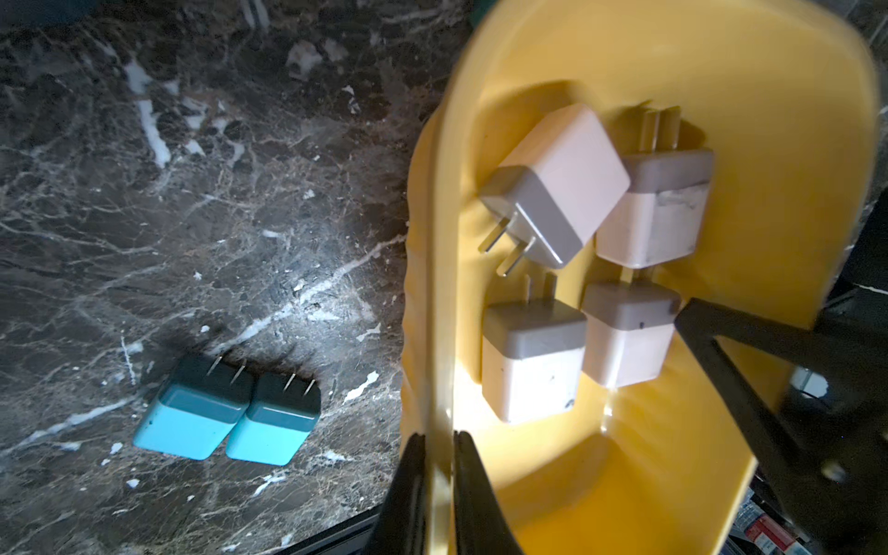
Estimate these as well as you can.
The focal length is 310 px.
> Find the true width of the light blue plug located at (x=279, y=421). Tell me briefly.
Width-wise, the light blue plug located at (x=279, y=421) comes in at 3.9 cm.
